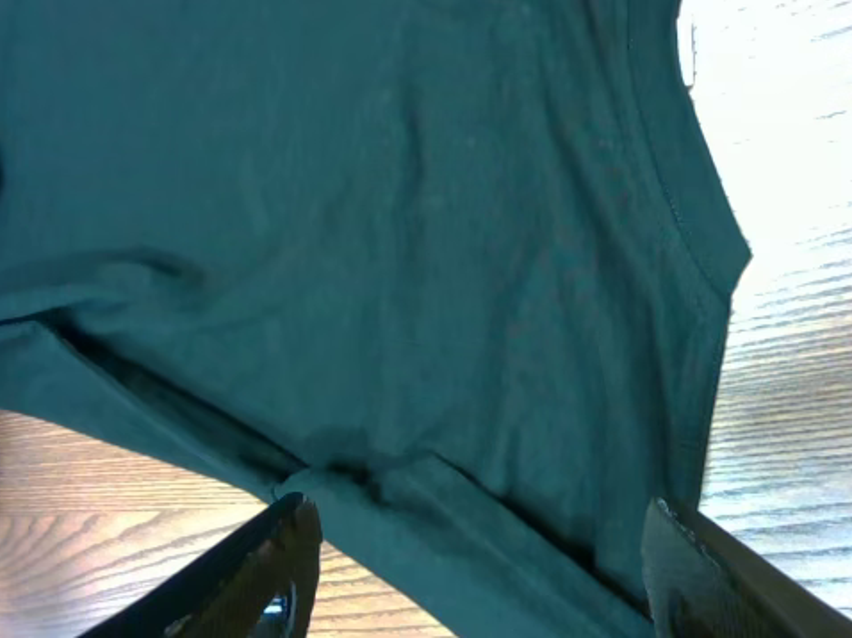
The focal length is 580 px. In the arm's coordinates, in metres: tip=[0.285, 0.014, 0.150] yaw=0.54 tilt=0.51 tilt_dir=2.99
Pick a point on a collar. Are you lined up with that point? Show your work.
Collar: pixel (694, 237)
Spot straight below the gripper: (633, 360)
Error right in the image ≈ 0.022 m
Error up in the image ≈ 0.051 m
Image right, in the arm's axes = (cos(yaw), sin(yaw)) = (cos(0.54), sin(0.54)) = (0.858, 0.514)
Image up, in the arm's axes = (-sin(yaw), cos(yaw)) = (-0.514, 0.858)
Move = error right * image right + error up * image up = 0.022 * (0.858, 0.514) + 0.051 * (-0.514, 0.858) = (-0.007, 0.055) m
Target = tip + move = (0.285, 0.014) + (-0.007, 0.055) = (0.278, 0.069) m
Distance to move = sqrt((-0.007)^2 + 0.055^2) = 0.055 m
Lined up (within 0.02 m)? 0.055 >= 0.02, so no
